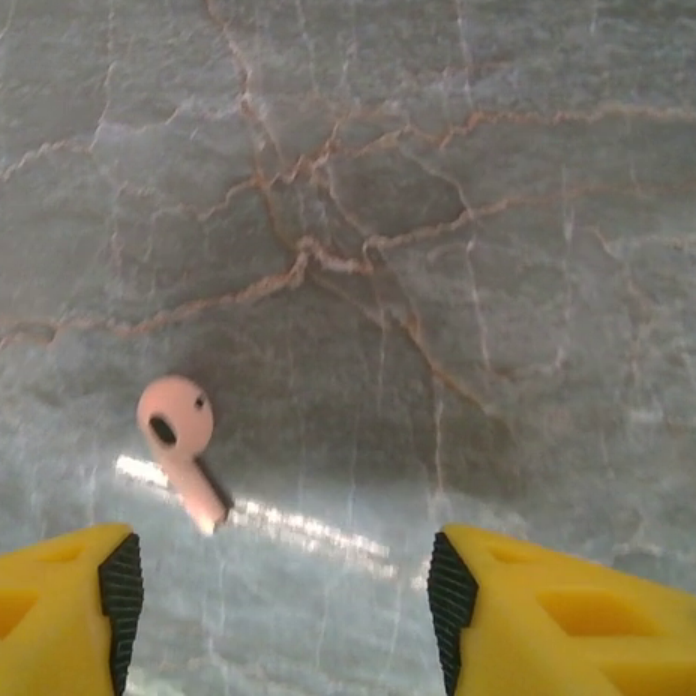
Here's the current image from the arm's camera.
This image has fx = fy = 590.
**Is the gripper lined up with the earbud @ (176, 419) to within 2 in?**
Yep.

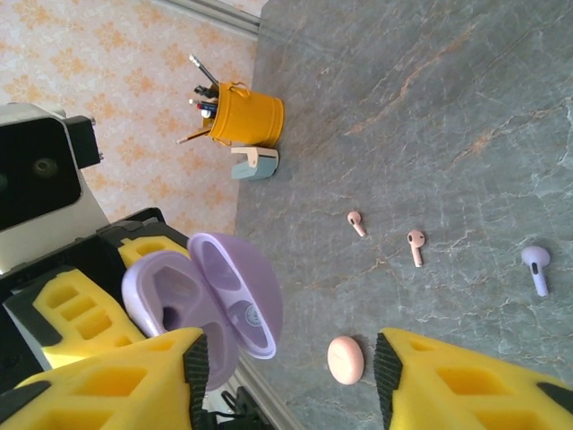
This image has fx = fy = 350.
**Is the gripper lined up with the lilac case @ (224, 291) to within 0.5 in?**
Nope.

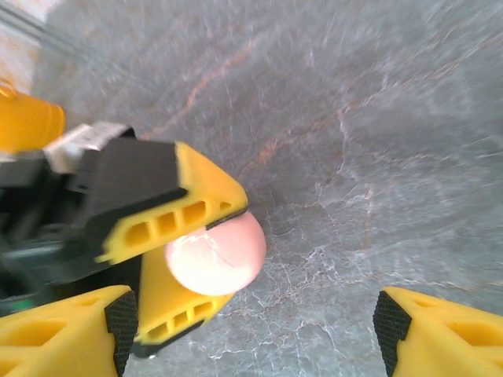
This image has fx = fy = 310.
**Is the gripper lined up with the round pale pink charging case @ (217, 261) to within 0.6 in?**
Nope.

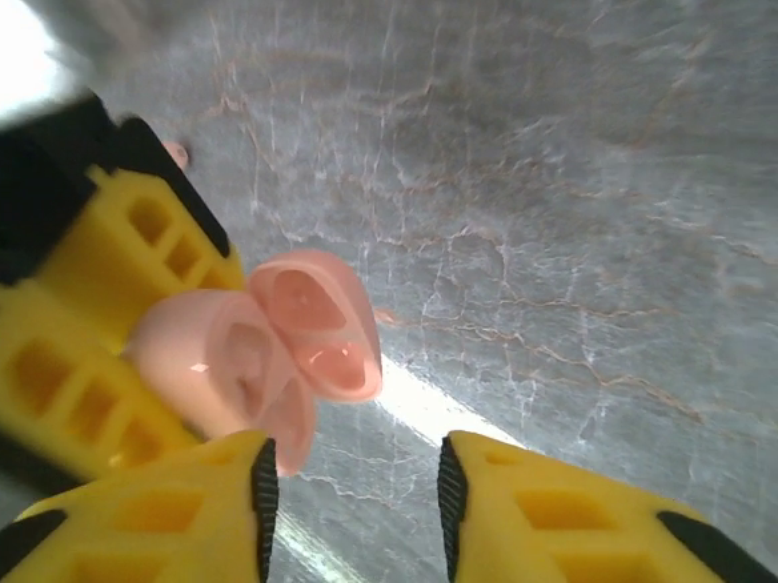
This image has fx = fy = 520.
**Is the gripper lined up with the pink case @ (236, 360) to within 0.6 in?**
Nope.

